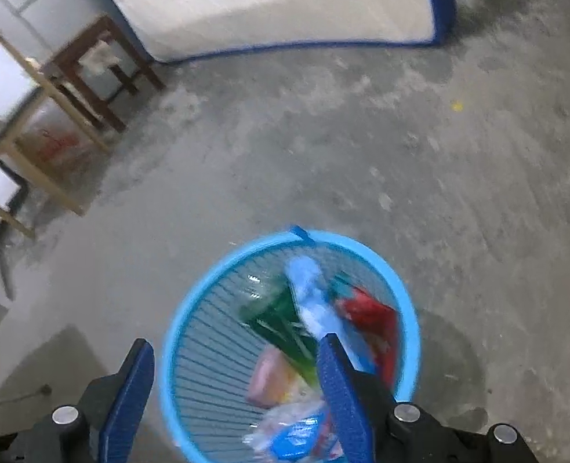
Is the point at (5, 299) less than 240 centimeters out from the lens? Return JSON.
Answer: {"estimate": true}
what's the real distance the point at (86, 79) to the point at (49, 350)
(in centimeters) Return JSON.
Answer: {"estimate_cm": 100.2}
Which one is closer up, the point at (111, 82) or the point at (264, 32)? Return JSON.
Answer: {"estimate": "point at (264, 32)"}
Compute the depth of the point at (49, 350) in camera coordinates. (in centimeters) Return JSON.
Answer: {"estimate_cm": 74.8}
Please tell me the depth of the point at (239, 54) as seen from the camera. (in centimeters) Return JSON.
Answer: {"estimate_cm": 131.0}
the depth at the point at (86, 79), in centimeters? Return JSON.
Answer: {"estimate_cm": 114.7}
